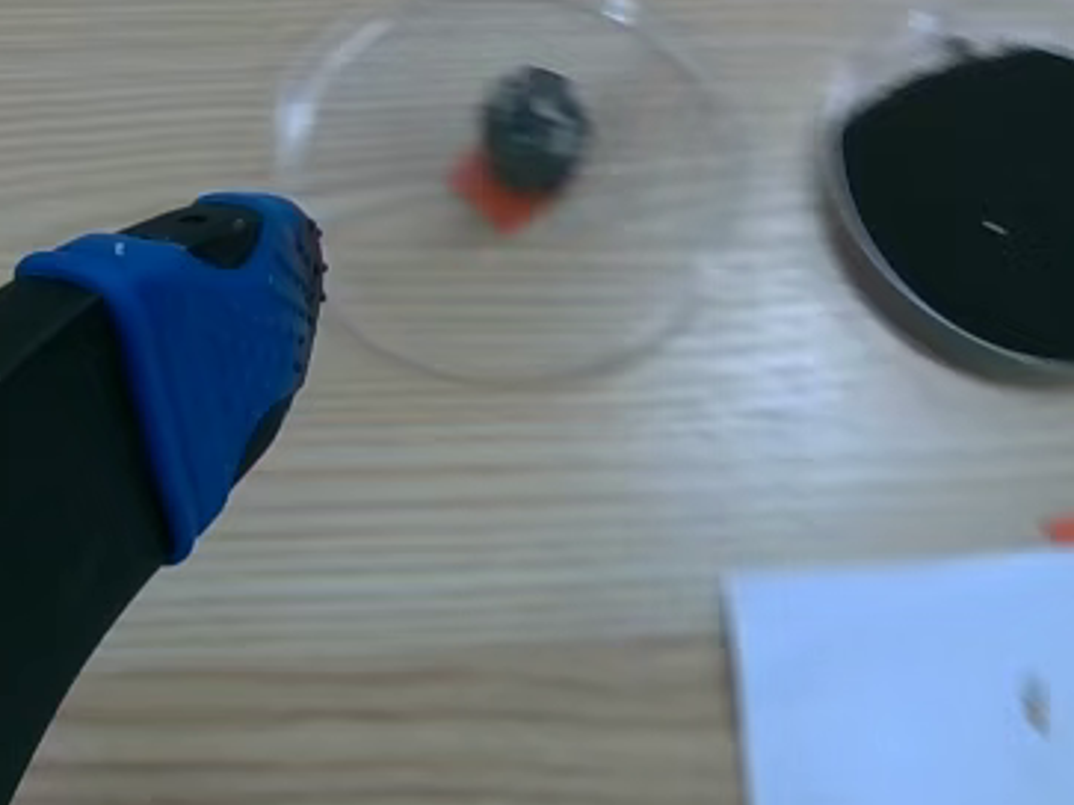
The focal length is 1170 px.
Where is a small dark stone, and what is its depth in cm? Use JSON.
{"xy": [537, 125], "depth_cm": 21.5}
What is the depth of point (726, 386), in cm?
22.0
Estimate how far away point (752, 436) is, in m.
0.22
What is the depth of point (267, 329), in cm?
10.8
